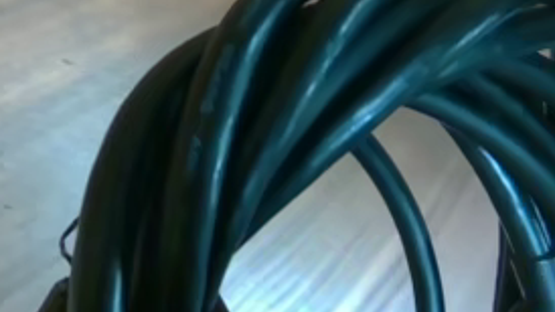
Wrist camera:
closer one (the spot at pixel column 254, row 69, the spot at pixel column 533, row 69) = The spot at pixel column 254, row 69.
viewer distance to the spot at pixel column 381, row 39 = 9.3 centimeters.
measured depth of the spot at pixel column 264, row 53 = 8.6 centimeters.
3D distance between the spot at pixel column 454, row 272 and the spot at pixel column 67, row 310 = 57.1 centimeters.
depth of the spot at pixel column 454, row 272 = 61.5 centimeters.
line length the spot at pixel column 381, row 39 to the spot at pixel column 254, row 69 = 2.0 centimeters.
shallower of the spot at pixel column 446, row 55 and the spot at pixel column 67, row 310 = The spot at pixel column 67, row 310.
